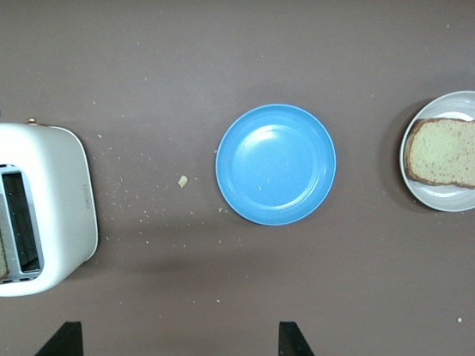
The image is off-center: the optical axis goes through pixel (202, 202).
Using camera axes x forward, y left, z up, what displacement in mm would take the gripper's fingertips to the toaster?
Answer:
[238, 198, 109]
